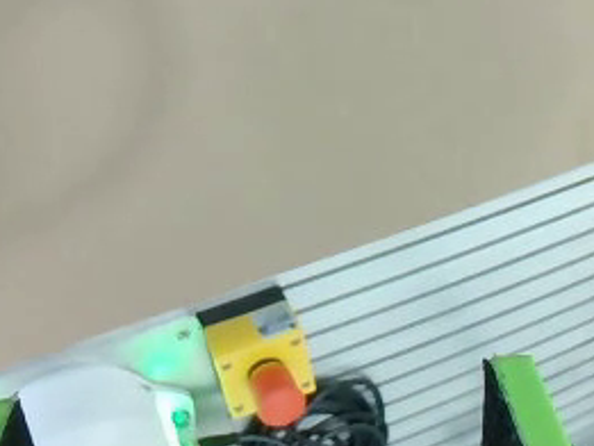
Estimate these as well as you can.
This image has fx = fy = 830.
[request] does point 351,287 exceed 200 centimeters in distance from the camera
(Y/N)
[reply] N
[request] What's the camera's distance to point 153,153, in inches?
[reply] 16.8 inches
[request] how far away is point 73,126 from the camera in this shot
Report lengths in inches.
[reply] 15.9 inches
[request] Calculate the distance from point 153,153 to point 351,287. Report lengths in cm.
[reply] 32.1 centimeters
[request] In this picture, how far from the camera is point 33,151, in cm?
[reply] 40.2 centimeters
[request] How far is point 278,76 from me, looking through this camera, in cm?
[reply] 42.8 centimeters
